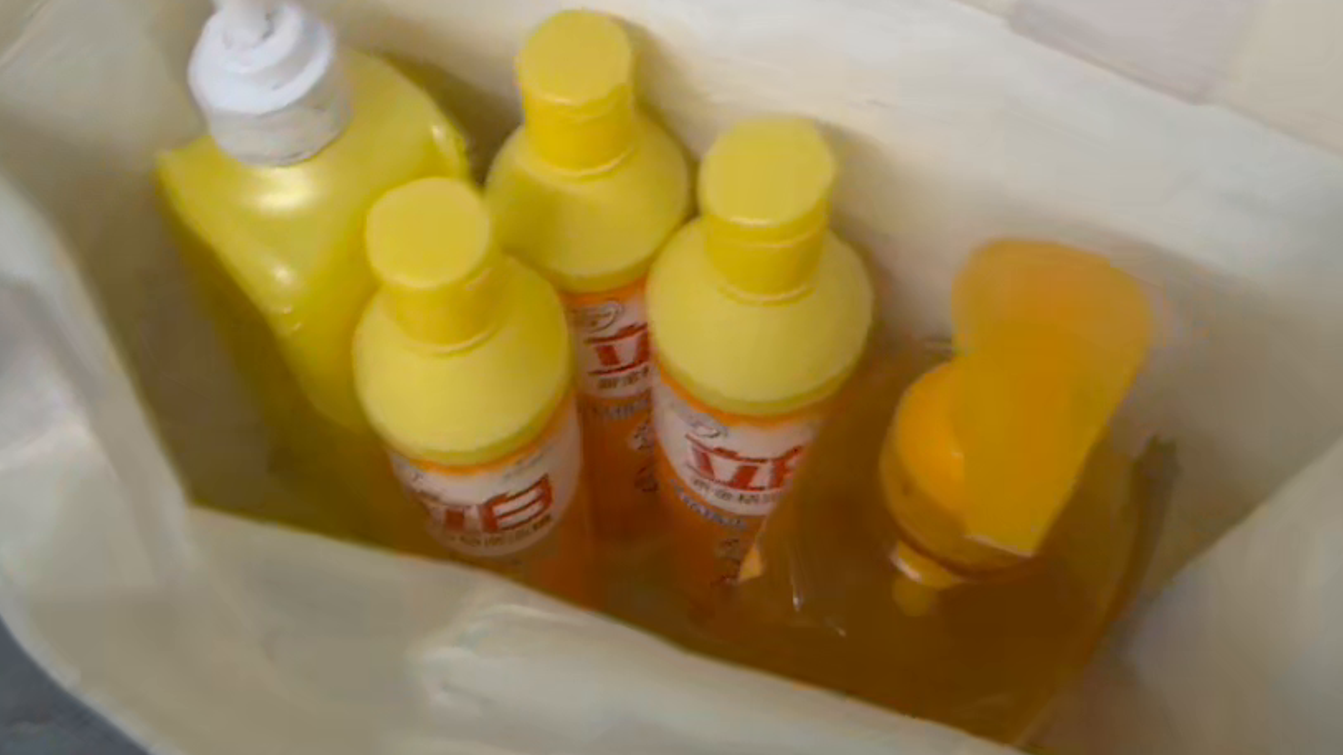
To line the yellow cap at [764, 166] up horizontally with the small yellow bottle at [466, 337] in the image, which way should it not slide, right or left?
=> Right
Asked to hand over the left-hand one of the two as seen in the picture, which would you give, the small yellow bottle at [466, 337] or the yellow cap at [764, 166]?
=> The small yellow bottle
